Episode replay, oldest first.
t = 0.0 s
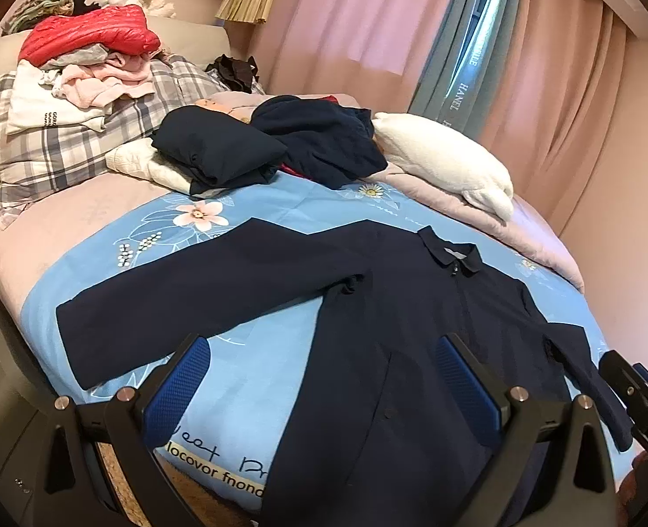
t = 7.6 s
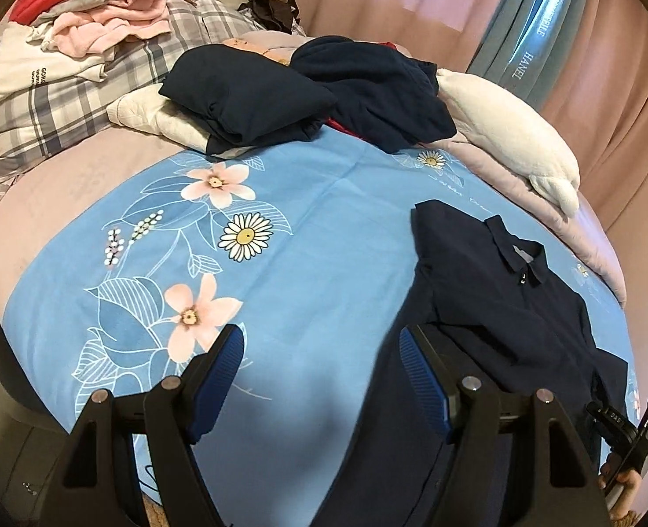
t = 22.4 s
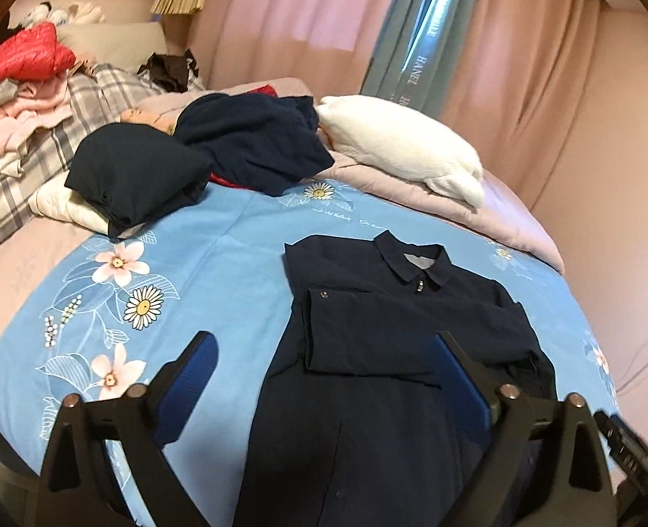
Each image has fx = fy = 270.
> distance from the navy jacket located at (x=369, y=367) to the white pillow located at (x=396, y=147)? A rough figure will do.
I'd say 23 inches.
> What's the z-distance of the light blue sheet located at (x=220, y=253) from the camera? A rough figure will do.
Depth: 16 inches.
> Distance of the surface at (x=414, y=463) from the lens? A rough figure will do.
About 9 inches from the camera.
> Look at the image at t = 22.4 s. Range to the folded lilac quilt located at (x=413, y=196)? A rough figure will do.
I'd estimate 28 inches.
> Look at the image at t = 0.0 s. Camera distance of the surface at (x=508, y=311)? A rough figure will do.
Close to 18 inches.
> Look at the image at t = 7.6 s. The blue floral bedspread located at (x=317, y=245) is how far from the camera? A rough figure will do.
That's 12 inches.
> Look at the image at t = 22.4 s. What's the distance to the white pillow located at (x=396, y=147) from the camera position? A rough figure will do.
Somewhere near 26 inches.
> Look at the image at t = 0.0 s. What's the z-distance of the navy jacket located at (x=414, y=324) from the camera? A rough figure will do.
It's about 15 inches away.
